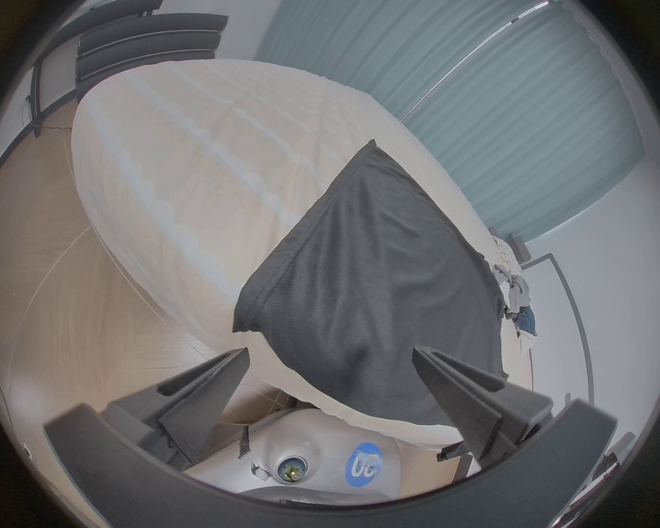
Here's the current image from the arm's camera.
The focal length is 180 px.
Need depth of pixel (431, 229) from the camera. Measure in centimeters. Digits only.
30.3

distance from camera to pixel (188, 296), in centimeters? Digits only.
10.5

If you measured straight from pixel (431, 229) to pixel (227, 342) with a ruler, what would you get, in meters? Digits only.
0.351

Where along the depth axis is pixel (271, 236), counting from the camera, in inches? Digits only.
5.3

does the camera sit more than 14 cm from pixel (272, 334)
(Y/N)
N

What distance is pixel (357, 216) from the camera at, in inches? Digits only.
7.7

